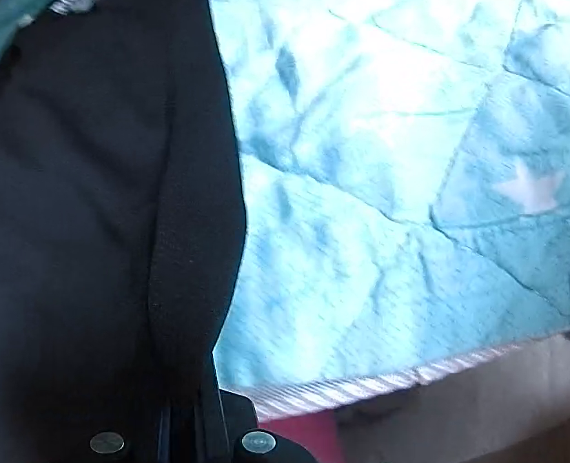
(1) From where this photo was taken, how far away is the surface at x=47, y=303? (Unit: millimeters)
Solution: 170 mm
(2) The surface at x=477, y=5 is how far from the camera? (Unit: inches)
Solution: 8.3 in
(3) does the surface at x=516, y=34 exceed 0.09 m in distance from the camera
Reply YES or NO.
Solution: YES
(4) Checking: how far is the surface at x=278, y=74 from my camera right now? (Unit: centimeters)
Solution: 22.3 cm
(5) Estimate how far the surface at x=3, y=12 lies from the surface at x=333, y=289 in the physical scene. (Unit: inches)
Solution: 47.9 in
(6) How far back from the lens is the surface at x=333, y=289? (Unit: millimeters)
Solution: 166 mm
